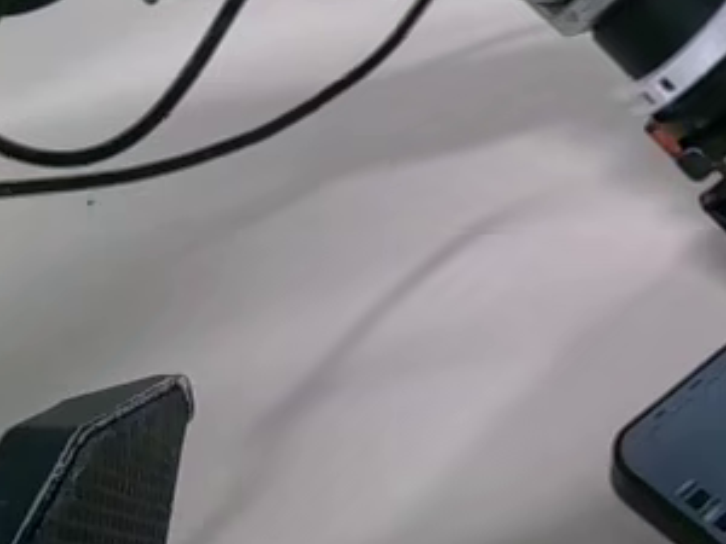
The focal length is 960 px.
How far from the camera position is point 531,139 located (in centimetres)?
42.3

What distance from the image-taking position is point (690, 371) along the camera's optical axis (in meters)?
0.32

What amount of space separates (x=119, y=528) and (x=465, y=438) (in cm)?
24.1

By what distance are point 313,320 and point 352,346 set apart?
0.02 meters

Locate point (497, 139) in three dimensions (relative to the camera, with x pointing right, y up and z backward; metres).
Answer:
(0.059, 0.058, -0.425)

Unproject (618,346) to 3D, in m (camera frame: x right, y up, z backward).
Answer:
(0.090, -0.027, -0.334)

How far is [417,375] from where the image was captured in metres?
0.33

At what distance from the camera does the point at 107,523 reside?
77mm

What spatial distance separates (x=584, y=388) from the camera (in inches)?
12.71

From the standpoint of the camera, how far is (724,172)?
1.042 ft

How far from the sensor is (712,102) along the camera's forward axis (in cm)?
31.0

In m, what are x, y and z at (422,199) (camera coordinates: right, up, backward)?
(0.025, 0.030, -0.400)

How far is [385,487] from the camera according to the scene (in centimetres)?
30.0

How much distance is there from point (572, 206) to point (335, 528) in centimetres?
17.3

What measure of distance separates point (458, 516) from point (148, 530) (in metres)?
0.22

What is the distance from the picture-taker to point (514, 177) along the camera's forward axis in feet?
1.33
